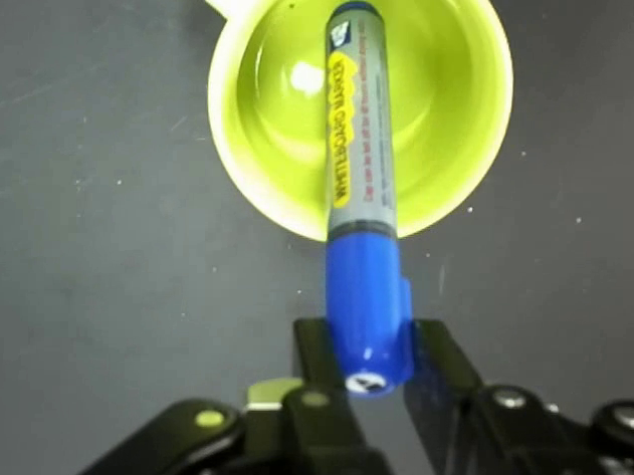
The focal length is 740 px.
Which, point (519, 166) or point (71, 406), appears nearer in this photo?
point (519, 166)

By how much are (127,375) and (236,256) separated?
84mm

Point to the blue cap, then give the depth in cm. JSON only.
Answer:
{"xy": [367, 292], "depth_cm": 17.4}

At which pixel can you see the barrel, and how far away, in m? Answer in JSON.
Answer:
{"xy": [362, 121], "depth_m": 0.209}

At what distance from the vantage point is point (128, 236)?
1.085 ft

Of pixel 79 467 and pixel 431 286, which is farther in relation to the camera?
pixel 79 467

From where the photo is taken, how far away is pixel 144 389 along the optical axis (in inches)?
14.00

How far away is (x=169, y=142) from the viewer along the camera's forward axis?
1.043 feet

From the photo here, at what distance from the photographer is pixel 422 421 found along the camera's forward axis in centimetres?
16.0

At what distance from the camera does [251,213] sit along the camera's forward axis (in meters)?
0.33

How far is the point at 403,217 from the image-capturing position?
9.15 inches

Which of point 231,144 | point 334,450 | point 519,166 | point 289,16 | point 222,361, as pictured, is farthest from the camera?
point 222,361

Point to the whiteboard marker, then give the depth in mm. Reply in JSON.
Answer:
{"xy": [364, 201], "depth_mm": 191}

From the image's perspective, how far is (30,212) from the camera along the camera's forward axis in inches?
12.86

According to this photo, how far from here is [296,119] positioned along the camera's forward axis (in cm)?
30.0

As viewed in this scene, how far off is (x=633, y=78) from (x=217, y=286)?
0.19 m

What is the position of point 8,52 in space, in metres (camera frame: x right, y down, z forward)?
(-0.130, -0.078, 0.305)

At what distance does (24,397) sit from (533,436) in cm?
30.3

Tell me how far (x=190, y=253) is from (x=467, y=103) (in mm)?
149

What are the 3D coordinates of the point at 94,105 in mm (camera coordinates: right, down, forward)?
(-96, -57, 313)
